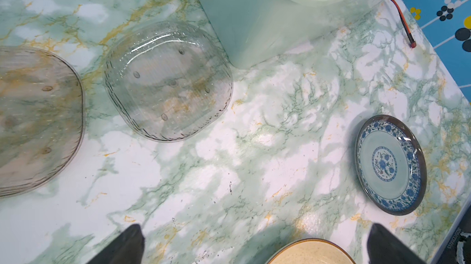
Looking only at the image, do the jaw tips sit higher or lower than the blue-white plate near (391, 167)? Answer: Lower.
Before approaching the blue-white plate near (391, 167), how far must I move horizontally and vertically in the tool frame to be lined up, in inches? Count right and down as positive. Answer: [9.6, 7.1]
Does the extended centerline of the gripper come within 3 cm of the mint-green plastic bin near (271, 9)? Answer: No.
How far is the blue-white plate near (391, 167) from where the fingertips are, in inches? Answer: 15.4
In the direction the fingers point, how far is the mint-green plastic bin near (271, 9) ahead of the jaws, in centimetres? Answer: 16.6
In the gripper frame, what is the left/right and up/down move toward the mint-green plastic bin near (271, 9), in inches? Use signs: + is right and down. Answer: [0.7, -2.7]
